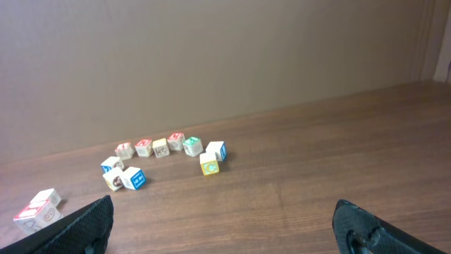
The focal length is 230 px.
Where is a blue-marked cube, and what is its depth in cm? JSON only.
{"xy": [216, 145], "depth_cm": 46.0}
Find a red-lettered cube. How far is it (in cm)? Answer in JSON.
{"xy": [176, 140], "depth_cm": 52.5}
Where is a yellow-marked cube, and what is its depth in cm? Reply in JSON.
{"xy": [208, 162], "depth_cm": 41.9}
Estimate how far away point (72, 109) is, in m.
0.616
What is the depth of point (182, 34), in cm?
53.6
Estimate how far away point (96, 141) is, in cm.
66.2
